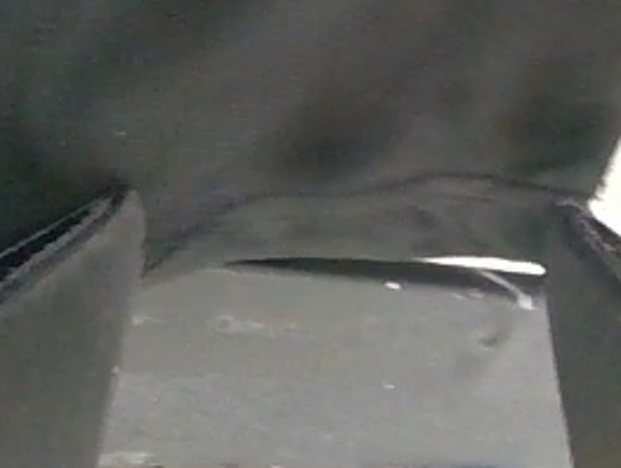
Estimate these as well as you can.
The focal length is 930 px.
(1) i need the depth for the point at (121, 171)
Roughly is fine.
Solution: 16 centimeters
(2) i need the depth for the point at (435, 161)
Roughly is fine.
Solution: 18 centimeters
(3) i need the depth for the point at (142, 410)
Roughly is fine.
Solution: 21 centimeters
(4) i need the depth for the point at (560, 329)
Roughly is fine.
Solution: 14 centimeters
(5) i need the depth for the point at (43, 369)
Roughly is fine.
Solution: 11 centimeters
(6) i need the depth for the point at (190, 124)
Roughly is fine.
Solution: 16 centimeters
